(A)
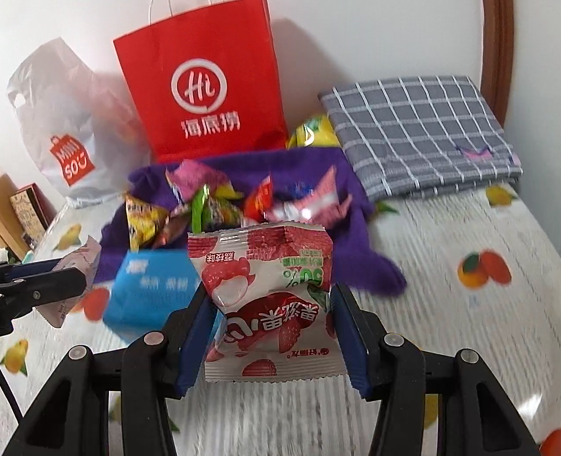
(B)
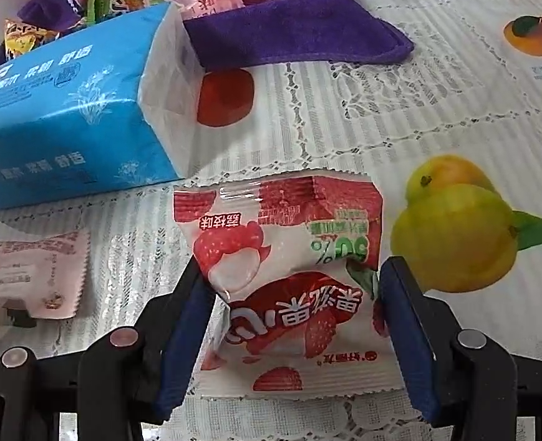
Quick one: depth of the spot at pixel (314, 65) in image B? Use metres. The depth of the spot at pixel (314, 65) in image B is 0.210 metres.
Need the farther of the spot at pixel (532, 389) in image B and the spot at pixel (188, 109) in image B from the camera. Of the two, the spot at pixel (532, 389) in image B and the spot at pixel (188, 109) in image B, the farther is the spot at pixel (188, 109) in image B.
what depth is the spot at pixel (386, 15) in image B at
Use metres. The spot at pixel (386, 15) in image B appears at a camera distance of 0.224 metres.
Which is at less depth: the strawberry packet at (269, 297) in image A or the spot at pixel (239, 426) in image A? In the comparison between the strawberry packet at (269, 297) in image A and the spot at pixel (239, 426) in image A, the closer to the camera is the strawberry packet at (269, 297) in image A.
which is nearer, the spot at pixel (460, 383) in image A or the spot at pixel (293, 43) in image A When the spot at pixel (460, 383) in image A and the spot at pixel (293, 43) in image A are compared by distance to the camera, the closer is the spot at pixel (460, 383) in image A.
